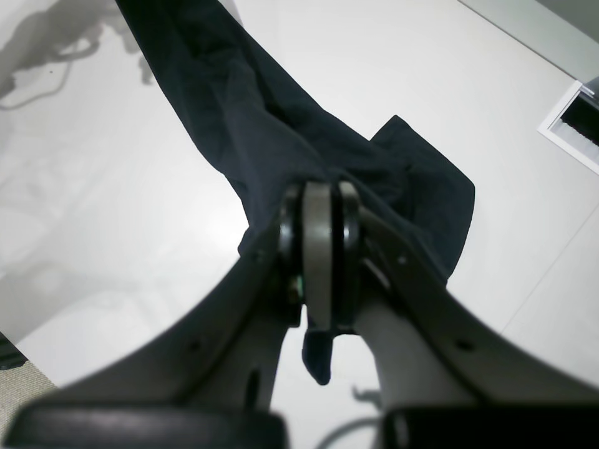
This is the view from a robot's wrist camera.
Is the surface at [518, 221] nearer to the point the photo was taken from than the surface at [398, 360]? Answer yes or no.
no

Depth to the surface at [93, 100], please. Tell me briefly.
Approximately 47 centimetres.

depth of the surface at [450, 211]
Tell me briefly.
About 42 centimetres from the camera.

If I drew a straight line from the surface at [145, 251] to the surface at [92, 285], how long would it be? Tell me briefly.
About 8 centimetres.

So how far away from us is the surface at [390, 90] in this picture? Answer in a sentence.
It's about 45 centimetres away.

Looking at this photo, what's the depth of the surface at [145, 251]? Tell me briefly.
46 centimetres.

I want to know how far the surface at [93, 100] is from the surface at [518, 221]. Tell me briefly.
Approximately 57 centimetres.

